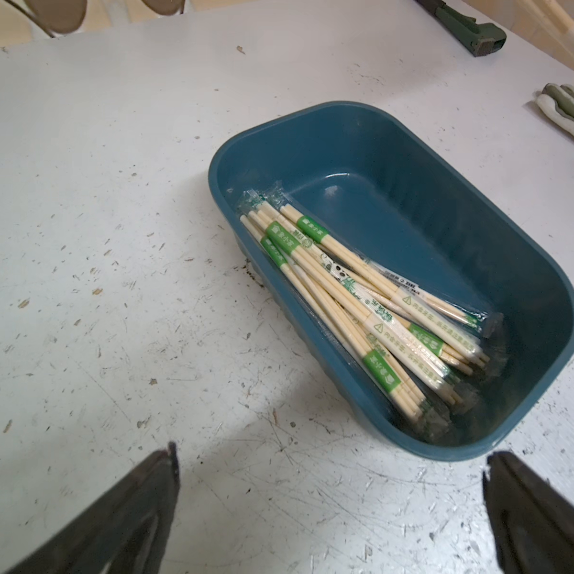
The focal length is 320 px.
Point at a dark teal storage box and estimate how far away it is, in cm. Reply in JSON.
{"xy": [355, 168], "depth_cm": 32.8}
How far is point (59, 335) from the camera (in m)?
0.21
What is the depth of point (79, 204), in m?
0.27
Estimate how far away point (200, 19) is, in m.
0.45
